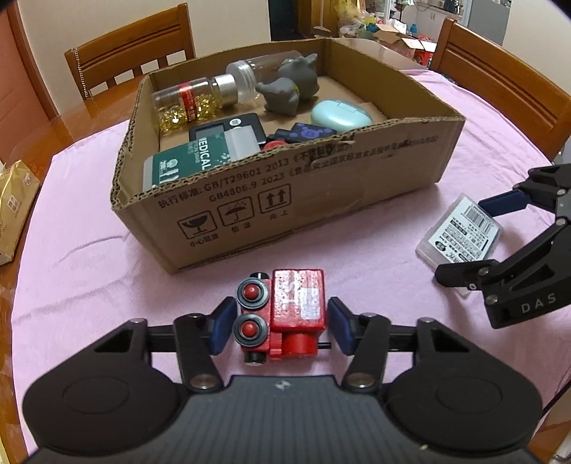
what depth is the cardboard box at x=217, y=213 at
(in centimetres) No need to be exact.

Estimated at 15 cm.

Exceeds 8 cm in width: the red toy train?

no

